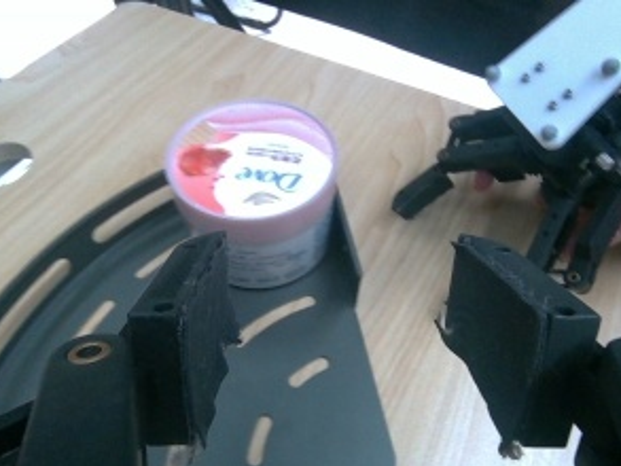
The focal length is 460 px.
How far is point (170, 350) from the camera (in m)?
0.074
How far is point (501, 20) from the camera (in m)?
1.040
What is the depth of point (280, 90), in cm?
40.6
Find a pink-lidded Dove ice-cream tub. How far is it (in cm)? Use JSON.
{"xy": [251, 174], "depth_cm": 24.7}
